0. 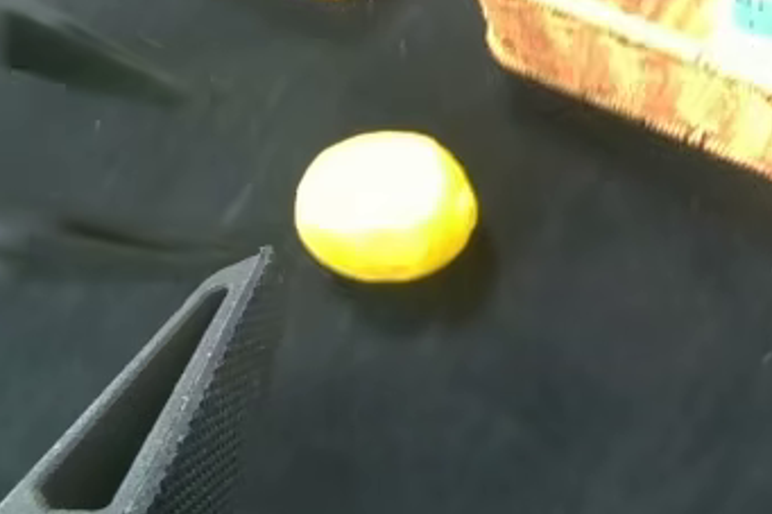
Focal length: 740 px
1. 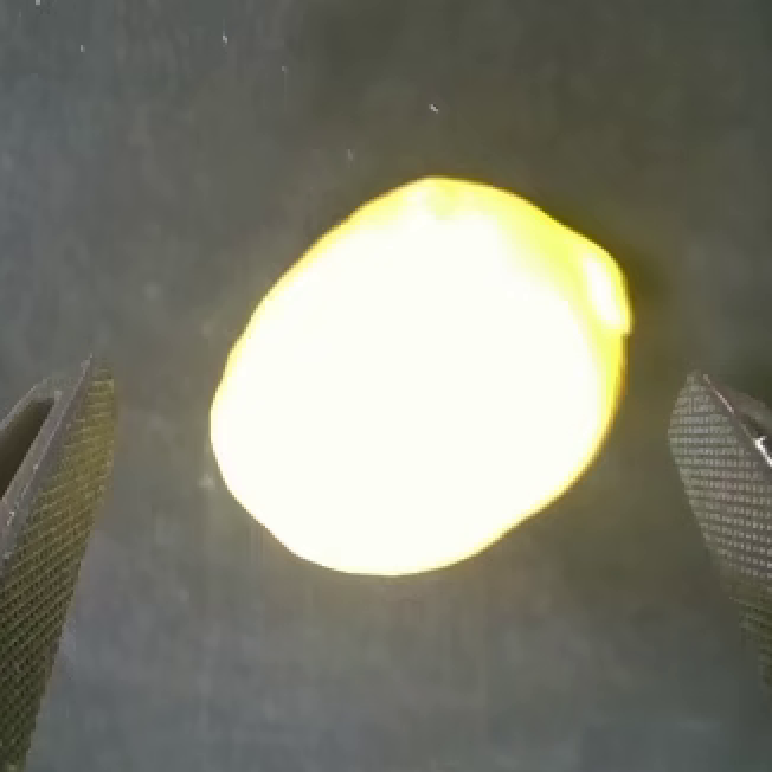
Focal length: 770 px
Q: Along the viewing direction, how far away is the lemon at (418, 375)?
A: 5.0 inches
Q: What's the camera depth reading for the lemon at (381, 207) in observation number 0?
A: 12.3 inches
